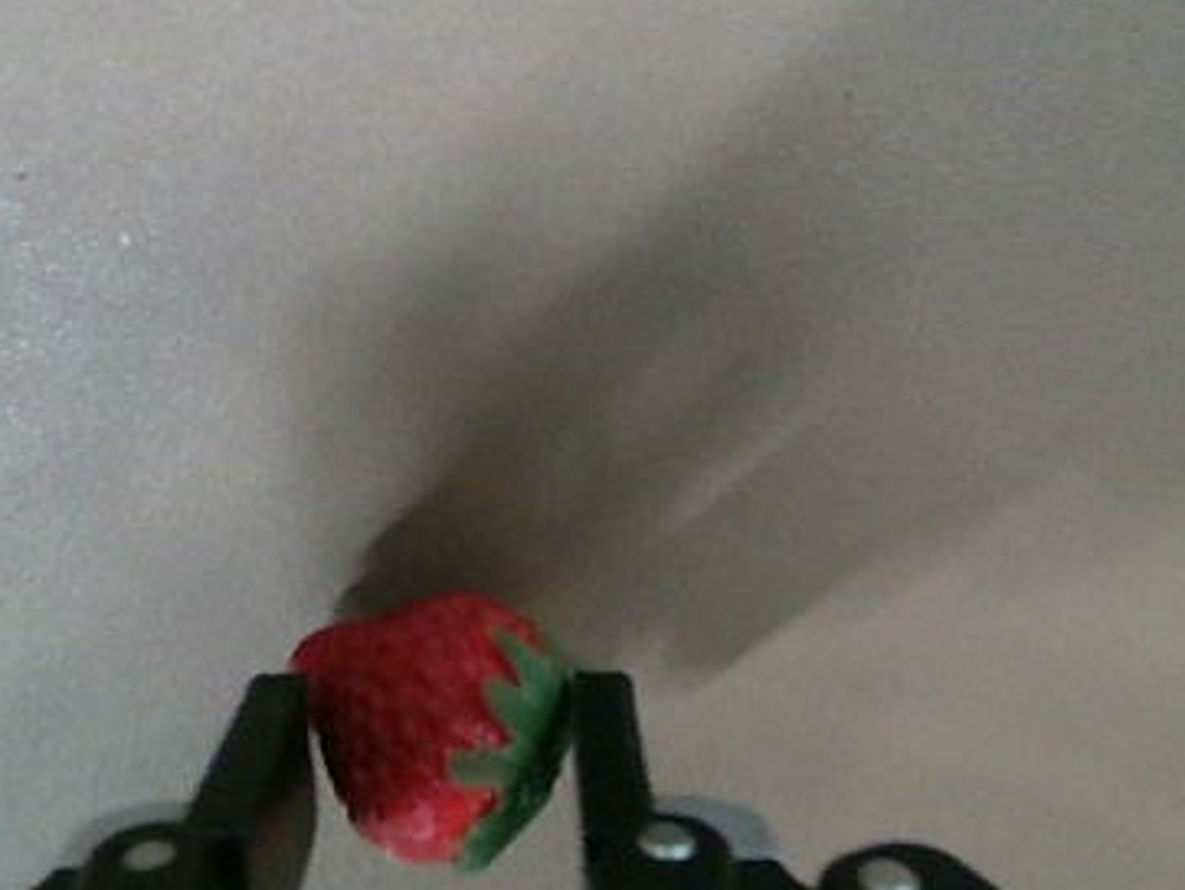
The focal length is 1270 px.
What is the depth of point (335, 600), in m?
0.169
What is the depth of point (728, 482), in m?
0.163
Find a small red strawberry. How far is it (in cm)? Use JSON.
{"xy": [440, 695], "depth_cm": 14.3}
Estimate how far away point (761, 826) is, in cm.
17.6
